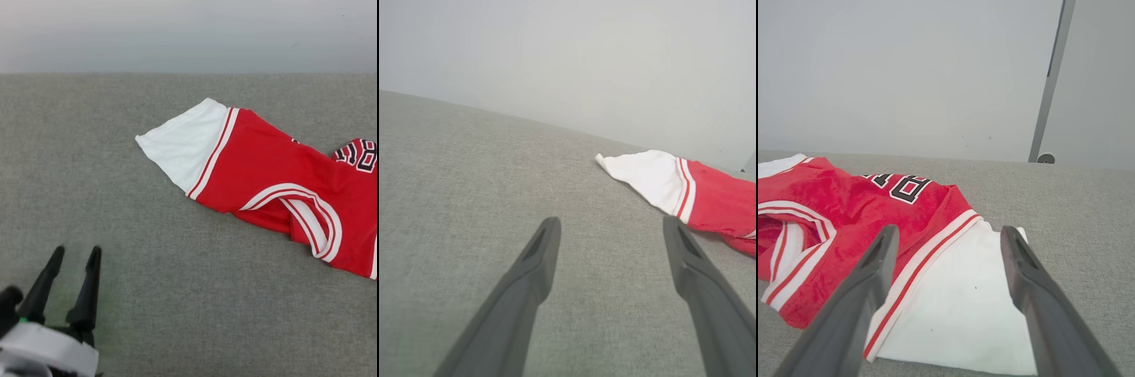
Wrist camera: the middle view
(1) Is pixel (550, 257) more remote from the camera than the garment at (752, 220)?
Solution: No
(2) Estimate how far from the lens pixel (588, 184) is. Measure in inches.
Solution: 11.4 inches
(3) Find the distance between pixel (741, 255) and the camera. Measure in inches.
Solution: 9.5 inches
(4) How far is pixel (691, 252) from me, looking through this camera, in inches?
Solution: 3.2 inches
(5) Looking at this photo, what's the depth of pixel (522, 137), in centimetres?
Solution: 35.2 centimetres
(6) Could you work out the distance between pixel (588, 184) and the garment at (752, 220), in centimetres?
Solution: 17.9 centimetres
